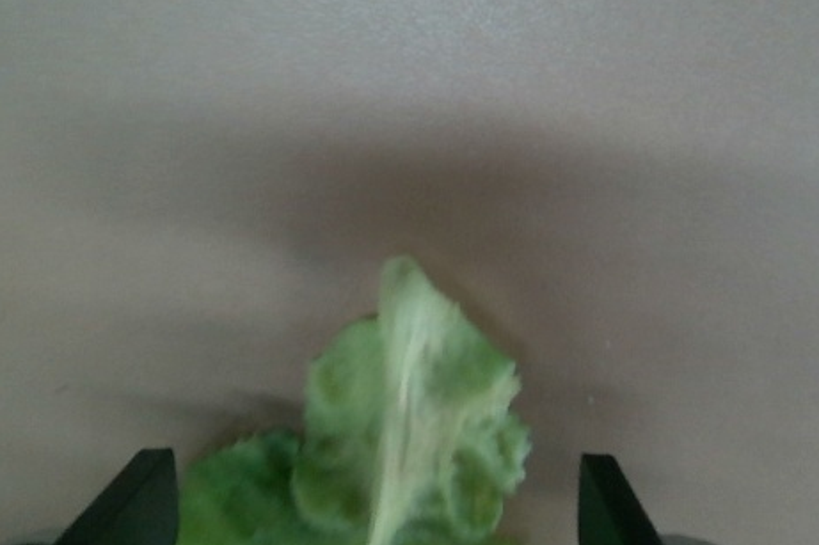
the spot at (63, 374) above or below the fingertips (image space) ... above
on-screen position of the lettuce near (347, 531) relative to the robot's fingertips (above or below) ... below
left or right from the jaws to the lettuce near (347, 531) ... left
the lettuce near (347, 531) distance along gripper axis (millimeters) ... 19
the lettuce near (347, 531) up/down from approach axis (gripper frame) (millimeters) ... down 27
